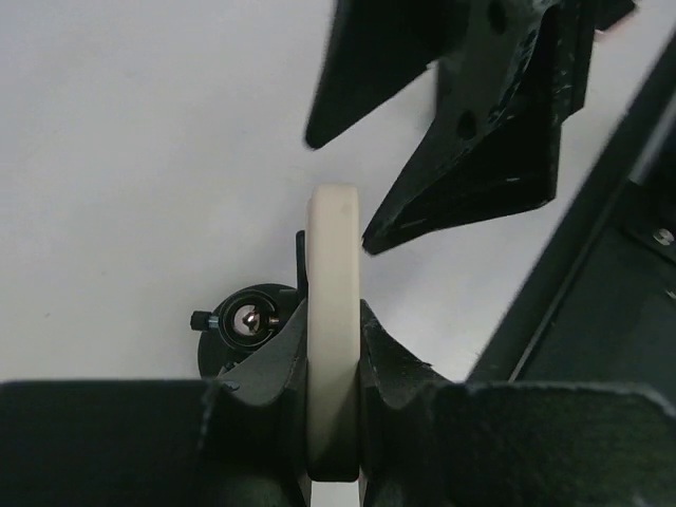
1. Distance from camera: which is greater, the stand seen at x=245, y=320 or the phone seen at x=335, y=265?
the stand
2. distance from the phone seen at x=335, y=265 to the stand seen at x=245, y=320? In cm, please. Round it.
9 cm
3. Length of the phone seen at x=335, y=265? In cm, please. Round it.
7 cm
